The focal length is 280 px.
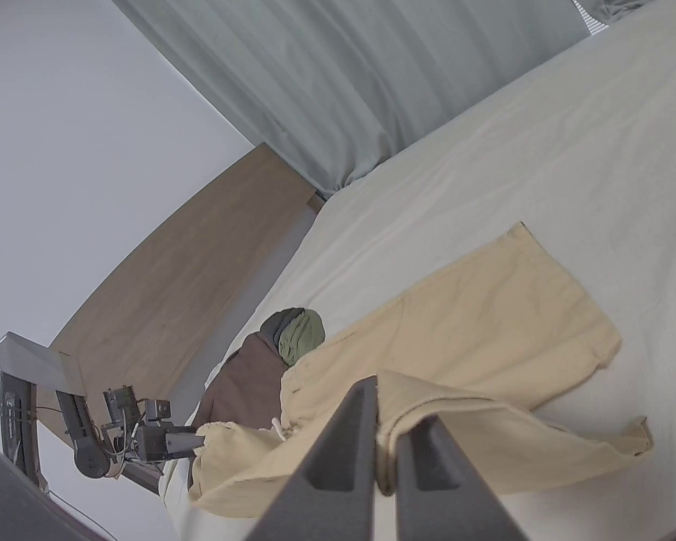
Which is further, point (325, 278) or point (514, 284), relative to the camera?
point (325, 278)

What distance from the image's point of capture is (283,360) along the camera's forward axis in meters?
0.586

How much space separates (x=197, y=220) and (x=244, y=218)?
209 mm

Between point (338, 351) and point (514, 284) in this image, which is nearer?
point (514, 284)

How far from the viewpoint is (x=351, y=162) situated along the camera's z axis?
133.6cm

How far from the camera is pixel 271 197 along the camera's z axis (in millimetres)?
1342

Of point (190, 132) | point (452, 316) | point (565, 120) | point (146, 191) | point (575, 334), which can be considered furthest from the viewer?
point (190, 132)

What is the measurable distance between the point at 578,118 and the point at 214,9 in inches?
58.74

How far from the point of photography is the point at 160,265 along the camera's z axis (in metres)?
0.980

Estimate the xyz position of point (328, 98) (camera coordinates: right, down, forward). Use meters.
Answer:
(-0.063, -0.756, 1.128)

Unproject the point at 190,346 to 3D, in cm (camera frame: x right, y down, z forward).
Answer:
(-51.7, 27.2, 95.3)

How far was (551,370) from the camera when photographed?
0.184 m

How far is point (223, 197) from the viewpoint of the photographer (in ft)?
3.958

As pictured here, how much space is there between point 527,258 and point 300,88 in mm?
1229

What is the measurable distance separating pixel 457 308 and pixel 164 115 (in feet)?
5.031

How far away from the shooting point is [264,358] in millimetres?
613

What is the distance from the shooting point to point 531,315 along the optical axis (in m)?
0.244

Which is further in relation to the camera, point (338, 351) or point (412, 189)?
point (412, 189)

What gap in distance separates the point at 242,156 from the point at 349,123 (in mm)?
555

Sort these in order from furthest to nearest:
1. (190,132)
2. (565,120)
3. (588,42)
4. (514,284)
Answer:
(190,132)
(588,42)
(565,120)
(514,284)

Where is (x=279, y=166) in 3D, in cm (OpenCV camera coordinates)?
(-31.7, -53.6, 142.8)

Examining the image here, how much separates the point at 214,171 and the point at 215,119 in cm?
32.5

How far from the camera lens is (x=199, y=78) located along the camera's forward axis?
3.986 ft
